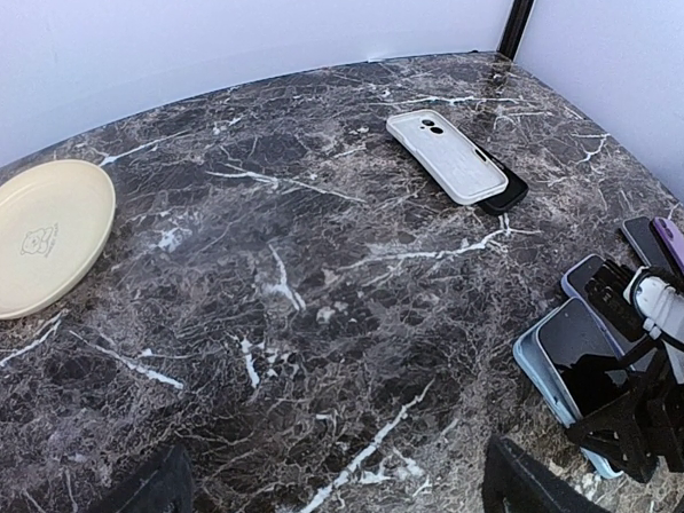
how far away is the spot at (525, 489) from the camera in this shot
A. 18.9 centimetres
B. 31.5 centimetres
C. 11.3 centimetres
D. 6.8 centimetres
D. 6.8 centimetres
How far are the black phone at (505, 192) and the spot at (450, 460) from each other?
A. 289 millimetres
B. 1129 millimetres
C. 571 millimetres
A. 289 millimetres
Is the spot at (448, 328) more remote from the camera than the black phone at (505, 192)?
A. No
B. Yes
A. No
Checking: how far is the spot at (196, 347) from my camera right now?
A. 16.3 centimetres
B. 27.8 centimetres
B. 27.8 centimetres
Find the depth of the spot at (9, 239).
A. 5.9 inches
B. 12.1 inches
B. 12.1 inches
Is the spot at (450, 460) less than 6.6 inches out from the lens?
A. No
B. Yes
A. No
